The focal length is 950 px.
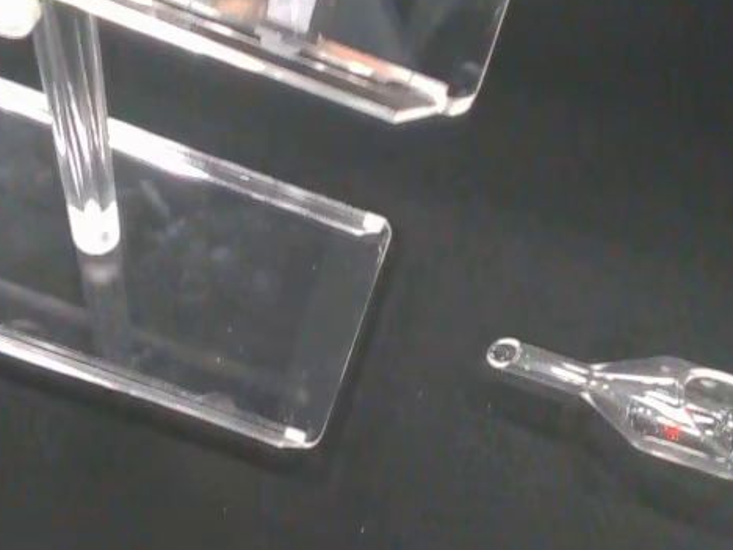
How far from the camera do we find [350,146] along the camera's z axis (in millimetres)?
390

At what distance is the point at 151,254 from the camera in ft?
1.149

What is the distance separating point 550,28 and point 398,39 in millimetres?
281

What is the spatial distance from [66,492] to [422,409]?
0.124 m

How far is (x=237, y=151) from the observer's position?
0.379 metres

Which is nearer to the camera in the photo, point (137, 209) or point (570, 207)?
point (137, 209)

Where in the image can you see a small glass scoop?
(657,409)

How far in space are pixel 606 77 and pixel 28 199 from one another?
0.251 m

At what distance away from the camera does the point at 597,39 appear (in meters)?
0.439

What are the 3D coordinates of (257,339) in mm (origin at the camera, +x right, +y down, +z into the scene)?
(-39, 23, 343)

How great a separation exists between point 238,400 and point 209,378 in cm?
1.3

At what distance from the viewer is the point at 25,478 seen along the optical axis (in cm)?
30.9

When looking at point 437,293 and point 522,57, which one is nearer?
point 437,293

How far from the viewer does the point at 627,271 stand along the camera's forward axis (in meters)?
0.387

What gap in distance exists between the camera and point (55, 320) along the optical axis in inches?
13.11

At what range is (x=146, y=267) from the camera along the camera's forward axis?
34.8 centimetres

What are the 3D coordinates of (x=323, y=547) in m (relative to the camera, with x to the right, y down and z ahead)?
(-0.014, 0.091, 0.317)
